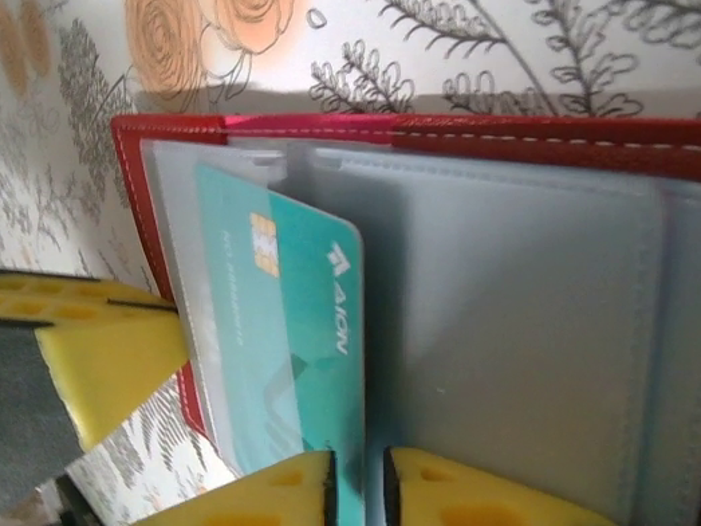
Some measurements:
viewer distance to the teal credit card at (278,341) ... 11.0 centimetres
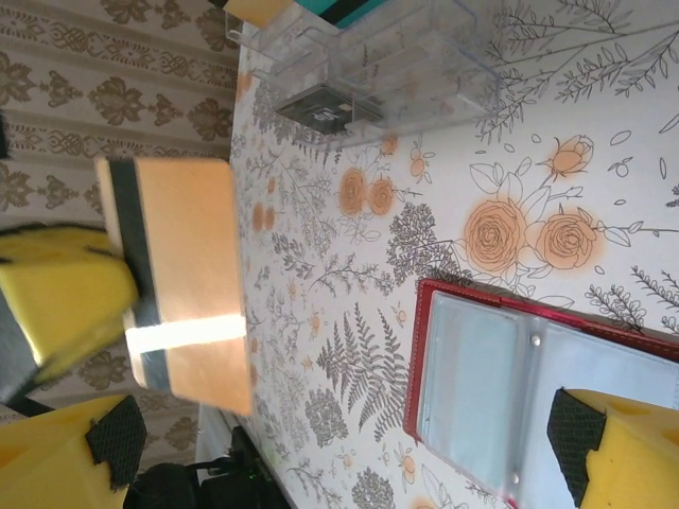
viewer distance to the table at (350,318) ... 34.4 centimetres
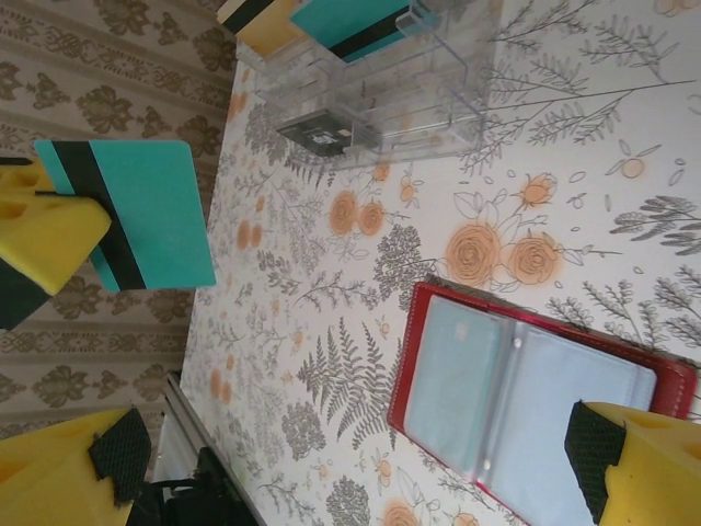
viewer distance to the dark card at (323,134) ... 35.6 centimetres
